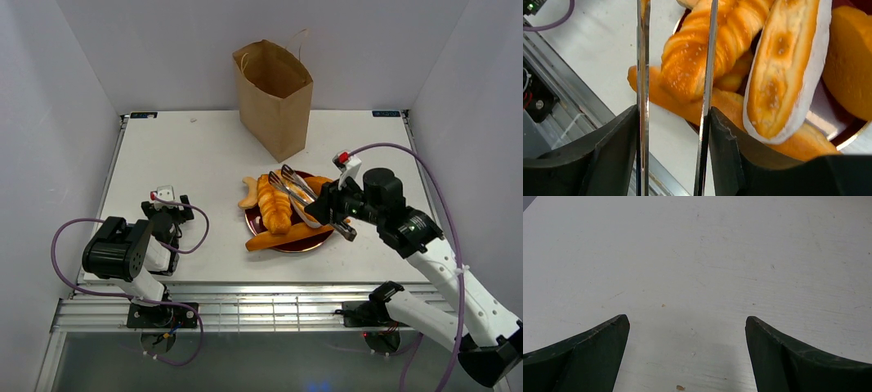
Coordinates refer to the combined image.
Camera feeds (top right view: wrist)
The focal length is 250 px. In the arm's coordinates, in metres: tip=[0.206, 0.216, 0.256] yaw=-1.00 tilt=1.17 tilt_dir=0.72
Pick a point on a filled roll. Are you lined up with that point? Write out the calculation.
Filled roll: at (784, 56)
Spot straight below the gripper: (733, 134)
Error right in the image ≈ 0.075 m
Error up in the image ≈ 0.074 m
Image right, in the arm's axes = (cos(yaw), sin(yaw)) = (cos(-1.00), sin(-1.00)) = (0.540, -0.841)
Image up, in the arm's axes = (-sin(yaw), cos(yaw)) = (0.841, 0.540)
Move = error right · image right + error up · image up = 0.075 · (0.540, -0.841) + 0.074 · (0.841, 0.540) = (0.103, -0.023) m
Goal = tip + move = (0.206, 0.216) + (0.103, -0.023) = (0.309, 0.193) m
Length of the move = √(0.103² + (-0.023)²) = 0.106 m
Lined up (within 0.02 m)? 0.106 ≥ 0.02, so no
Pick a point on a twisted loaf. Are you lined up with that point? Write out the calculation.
Twisted loaf: at (727, 25)
Spot straight below the gripper: (733, 134)
Error right in the image ≈ 0.014 m (measured parallel to the ground, though from here the point appears left of the landing spot)
Error up in the image ≈ 0.125 m
Image right, in the arm's axes = (cos(yaw), sin(yaw)) = (cos(-1.00), sin(-1.00)) = (0.540, -0.841)
Image up, in the arm's axes = (-sin(yaw), cos(yaw)) = (0.841, 0.540)
Move = error right · image right + error up · image up = 0.014 · (0.540, -0.841) + 0.125 · (0.841, 0.540) = (0.113, 0.056) m
Goal = tip + move = (0.206, 0.216) + (0.113, 0.056) = (0.319, 0.272) m
Length of the move = √(0.113² + 0.056²) = 0.126 m
Lined up (within 0.02 m)? 0.126 ≥ 0.02, so no
